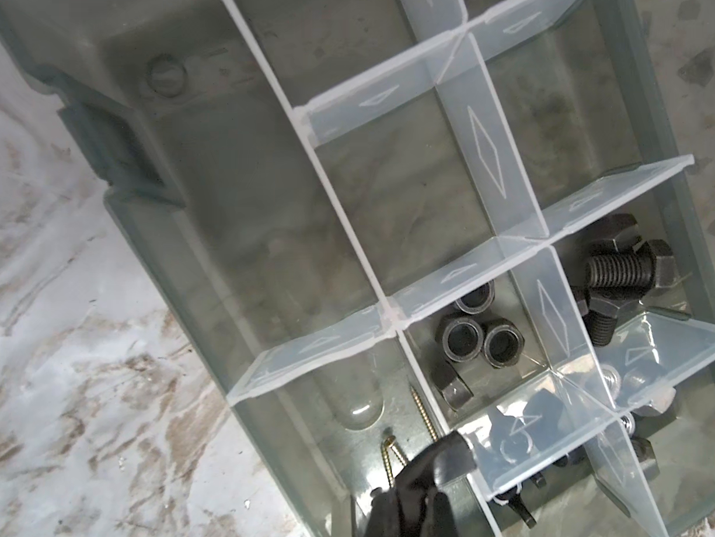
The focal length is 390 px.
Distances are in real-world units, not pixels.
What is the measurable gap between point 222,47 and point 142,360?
0.132m

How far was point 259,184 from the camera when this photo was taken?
7.40 inches

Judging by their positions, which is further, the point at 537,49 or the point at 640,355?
the point at 537,49

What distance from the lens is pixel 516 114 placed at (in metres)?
0.186

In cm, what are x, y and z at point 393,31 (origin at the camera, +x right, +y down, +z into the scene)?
(1.8, -9.9, 18.4)

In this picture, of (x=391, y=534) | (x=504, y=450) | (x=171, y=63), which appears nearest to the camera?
(x=391, y=534)

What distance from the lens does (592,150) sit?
18.8 centimetres

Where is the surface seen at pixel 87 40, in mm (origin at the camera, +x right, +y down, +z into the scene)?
(-105, -84, 183)

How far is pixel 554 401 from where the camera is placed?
0.548ft

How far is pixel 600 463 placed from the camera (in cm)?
18.4

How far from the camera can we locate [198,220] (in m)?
0.189

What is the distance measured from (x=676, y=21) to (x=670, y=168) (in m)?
0.108

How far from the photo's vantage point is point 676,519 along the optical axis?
157 millimetres

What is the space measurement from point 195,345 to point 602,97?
0.211 meters

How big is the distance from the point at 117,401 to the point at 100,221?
75 millimetres

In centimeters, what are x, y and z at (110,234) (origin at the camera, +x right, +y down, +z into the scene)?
(-10.3, -1.3, 18.9)

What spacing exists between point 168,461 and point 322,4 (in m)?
0.206

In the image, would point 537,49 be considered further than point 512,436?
Yes

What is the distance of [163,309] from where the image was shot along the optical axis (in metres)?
0.192

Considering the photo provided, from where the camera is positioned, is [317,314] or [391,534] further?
[317,314]

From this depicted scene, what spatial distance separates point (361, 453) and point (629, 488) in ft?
0.425

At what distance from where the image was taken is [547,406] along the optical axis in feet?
0.550

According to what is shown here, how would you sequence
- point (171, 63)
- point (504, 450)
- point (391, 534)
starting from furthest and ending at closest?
point (171, 63) → point (504, 450) → point (391, 534)
